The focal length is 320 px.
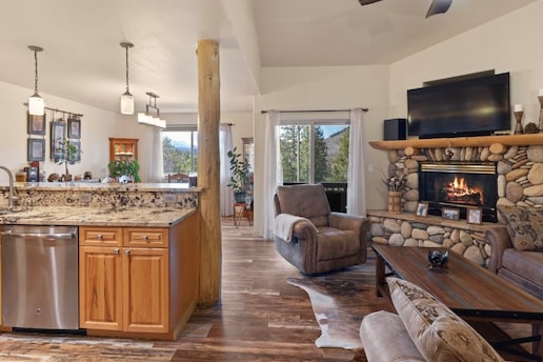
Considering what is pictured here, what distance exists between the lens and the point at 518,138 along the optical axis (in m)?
3.64

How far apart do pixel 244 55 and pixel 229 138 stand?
4.06 meters

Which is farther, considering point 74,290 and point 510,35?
point 510,35

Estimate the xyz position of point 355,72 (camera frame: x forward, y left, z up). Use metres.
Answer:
(5.14, -1.36, 1.79)

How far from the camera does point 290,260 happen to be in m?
3.81

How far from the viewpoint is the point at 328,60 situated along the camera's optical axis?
500 centimetres

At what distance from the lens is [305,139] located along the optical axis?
5421 mm

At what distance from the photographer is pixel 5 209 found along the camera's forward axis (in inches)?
112

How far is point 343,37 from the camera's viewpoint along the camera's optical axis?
4502 millimetres

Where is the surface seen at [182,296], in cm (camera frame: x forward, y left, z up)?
(257, 72, -92)

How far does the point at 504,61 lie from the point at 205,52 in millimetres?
3632

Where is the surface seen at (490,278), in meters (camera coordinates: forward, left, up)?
(2.38, -1.58, -0.70)

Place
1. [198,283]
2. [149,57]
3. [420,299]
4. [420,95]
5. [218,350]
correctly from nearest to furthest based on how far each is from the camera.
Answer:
1. [420,299]
2. [218,350]
3. [198,283]
4. [149,57]
5. [420,95]

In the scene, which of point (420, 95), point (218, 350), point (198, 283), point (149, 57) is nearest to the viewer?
point (218, 350)

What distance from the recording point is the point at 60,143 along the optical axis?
220 inches

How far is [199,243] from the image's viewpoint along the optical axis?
2.96m

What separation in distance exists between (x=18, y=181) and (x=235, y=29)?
4.18 m

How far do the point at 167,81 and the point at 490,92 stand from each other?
4.35 m

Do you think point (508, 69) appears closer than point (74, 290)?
No

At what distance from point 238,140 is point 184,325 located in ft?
17.6

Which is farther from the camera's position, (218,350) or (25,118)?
(25,118)

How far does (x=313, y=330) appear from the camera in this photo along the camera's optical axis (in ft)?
8.31

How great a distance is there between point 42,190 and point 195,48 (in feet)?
6.61
